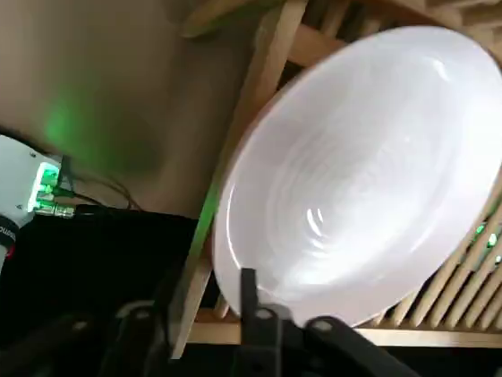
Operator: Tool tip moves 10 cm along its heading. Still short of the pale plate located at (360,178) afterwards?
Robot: No.
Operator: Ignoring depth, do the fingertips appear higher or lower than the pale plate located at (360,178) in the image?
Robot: Lower.
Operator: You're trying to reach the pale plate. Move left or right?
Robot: Right.
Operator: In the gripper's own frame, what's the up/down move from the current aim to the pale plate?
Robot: 4 cm up.
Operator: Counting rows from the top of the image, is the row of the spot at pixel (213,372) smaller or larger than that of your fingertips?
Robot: Larger.
